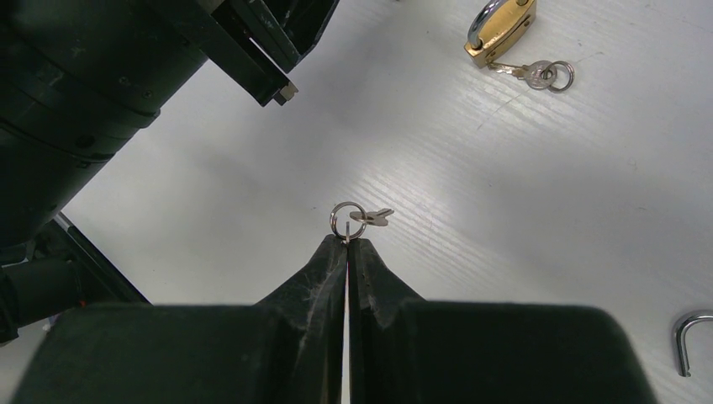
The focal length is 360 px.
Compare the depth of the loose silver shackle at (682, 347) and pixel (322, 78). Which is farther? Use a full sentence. In terms of distance to the camera, between the loose silver shackle at (682, 347) and pixel (322, 78) the larger belongs to pixel (322, 78).
